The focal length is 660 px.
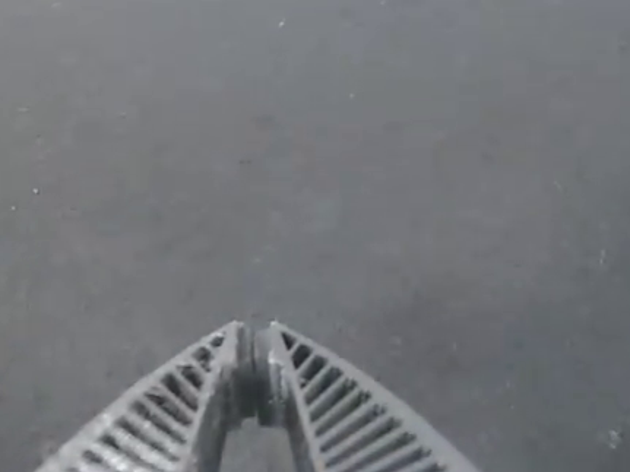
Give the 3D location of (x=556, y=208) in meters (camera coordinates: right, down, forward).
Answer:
(0.078, -0.009, 0.212)

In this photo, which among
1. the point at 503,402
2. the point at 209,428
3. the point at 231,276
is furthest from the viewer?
the point at 231,276

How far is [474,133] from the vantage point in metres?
0.241

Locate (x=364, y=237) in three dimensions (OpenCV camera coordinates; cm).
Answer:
(1.7, 0.1, 22.6)

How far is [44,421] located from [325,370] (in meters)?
0.137

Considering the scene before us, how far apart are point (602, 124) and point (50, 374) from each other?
0.208 metres

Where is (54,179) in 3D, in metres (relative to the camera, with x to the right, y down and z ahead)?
(-0.110, -0.024, 0.285)

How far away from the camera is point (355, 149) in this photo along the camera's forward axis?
25.1 centimetres

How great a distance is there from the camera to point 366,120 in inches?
10.18

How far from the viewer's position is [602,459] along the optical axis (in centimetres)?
16.5

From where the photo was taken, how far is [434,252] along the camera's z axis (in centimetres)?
21.5

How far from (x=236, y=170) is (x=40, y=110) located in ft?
0.385

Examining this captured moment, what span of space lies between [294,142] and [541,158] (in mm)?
94

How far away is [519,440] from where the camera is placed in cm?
17.3

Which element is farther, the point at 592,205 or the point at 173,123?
the point at 173,123

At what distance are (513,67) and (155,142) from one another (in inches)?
5.85

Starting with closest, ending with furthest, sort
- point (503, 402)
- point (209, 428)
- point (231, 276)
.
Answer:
point (209, 428)
point (503, 402)
point (231, 276)

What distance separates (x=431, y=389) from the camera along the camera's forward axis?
187 mm

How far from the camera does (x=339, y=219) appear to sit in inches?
9.18

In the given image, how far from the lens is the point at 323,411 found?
0.111 meters

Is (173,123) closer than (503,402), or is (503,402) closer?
(503,402)

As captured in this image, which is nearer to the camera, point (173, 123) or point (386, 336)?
point (386, 336)

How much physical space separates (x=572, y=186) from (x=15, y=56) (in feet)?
0.932
